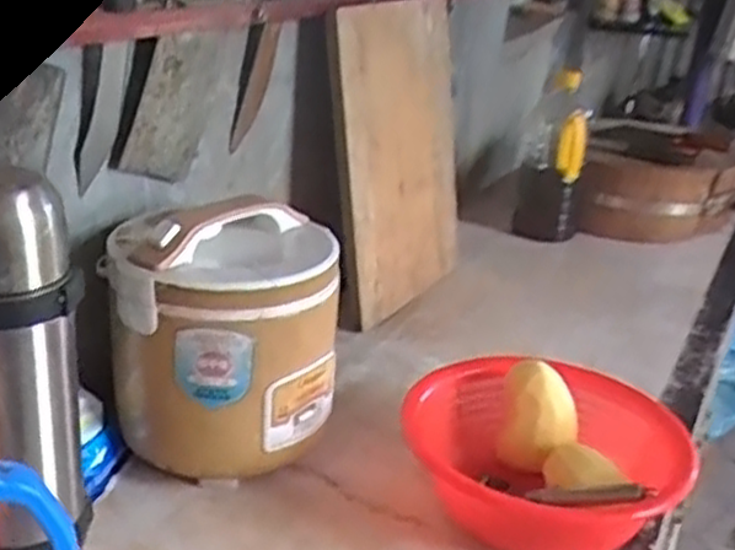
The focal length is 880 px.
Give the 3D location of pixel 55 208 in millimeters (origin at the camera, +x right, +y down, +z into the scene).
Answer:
(-219, -47, 616)

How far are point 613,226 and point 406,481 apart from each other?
95.0 cm

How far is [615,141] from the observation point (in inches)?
64.72

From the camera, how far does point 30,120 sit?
0.714m

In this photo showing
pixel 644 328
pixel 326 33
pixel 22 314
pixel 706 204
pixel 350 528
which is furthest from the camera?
pixel 706 204

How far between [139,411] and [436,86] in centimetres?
68.0

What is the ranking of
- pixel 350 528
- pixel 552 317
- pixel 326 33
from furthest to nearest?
pixel 552 317 > pixel 326 33 > pixel 350 528

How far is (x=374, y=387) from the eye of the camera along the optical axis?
101.1 cm

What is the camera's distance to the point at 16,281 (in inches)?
23.65

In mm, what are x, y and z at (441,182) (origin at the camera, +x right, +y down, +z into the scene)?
(111, -139, 1316)

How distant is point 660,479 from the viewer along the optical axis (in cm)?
78.0

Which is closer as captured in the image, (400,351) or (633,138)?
(400,351)

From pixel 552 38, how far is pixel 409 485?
192.9 centimetres

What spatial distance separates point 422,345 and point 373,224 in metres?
0.170

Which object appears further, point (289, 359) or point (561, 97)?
point (561, 97)

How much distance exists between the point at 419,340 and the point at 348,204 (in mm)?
204

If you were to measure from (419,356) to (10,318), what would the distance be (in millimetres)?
602

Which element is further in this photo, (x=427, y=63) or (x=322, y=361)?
(x=427, y=63)

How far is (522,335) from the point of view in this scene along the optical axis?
127.7 centimetres

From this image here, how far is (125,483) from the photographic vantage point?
802 mm

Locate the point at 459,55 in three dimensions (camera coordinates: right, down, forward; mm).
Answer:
(170, -407, 1637)

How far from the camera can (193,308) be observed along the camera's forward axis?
728 millimetres

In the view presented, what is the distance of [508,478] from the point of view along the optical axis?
0.856 meters
